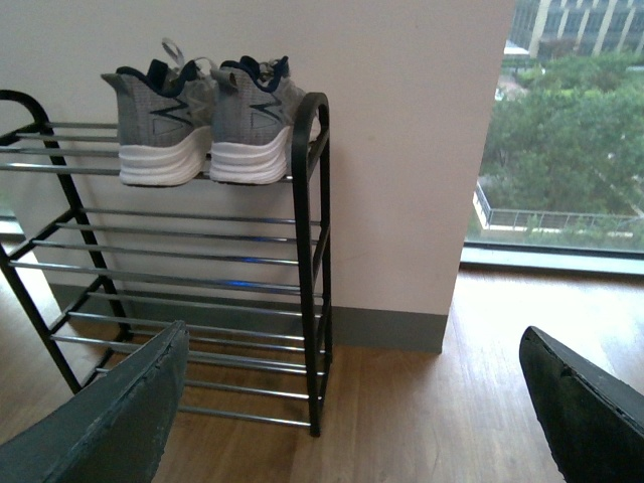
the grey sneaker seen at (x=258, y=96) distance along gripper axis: 14 inches.
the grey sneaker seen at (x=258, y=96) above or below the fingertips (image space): Above.
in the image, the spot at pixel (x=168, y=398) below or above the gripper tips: Below.
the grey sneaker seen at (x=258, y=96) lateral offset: Left by 3 inches.
